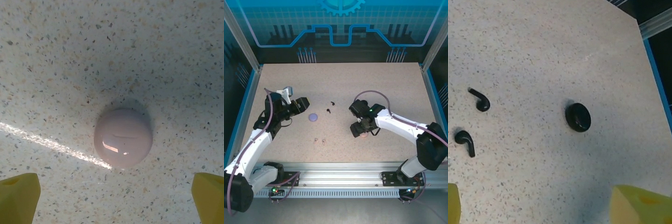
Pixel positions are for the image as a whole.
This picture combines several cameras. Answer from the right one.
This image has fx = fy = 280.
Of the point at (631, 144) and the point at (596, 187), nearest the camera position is the point at (596, 187).
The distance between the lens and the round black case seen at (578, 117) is 45.8 centimetres.
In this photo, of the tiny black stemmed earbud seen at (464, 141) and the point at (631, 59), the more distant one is the point at (631, 59).
